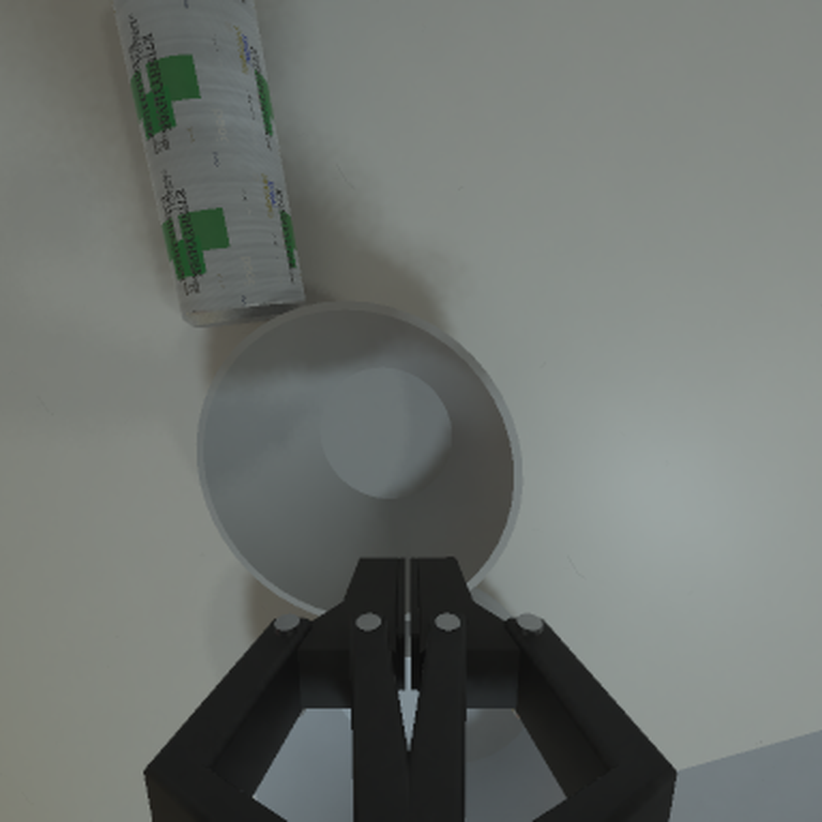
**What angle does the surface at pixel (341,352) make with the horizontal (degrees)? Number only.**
63

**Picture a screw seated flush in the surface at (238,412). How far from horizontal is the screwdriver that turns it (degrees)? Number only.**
23

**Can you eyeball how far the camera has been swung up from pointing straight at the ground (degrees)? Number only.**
15

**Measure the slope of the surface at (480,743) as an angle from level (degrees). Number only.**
0

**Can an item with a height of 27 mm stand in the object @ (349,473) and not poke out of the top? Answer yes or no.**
yes

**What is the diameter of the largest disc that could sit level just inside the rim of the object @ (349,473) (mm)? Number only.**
118

